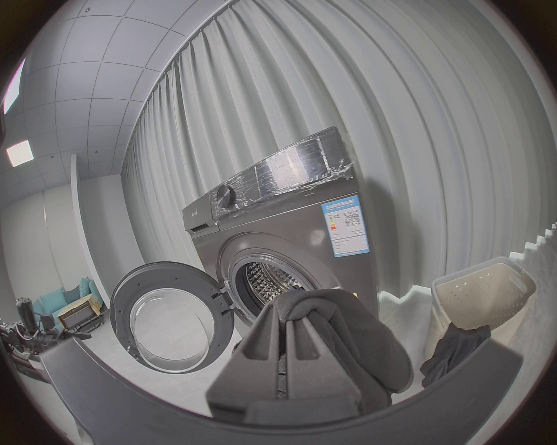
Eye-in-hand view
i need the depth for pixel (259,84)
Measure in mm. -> Approx. 760 mm.
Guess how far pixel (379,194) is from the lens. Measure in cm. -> Approx. 62.1 cm.
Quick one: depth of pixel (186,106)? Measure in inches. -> Approx. 41.9 in.
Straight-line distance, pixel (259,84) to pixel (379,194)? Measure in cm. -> Approx. 98.3 cm.
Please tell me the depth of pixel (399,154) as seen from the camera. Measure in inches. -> Approx. 21.0 in.
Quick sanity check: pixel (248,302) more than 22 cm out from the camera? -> Yes.
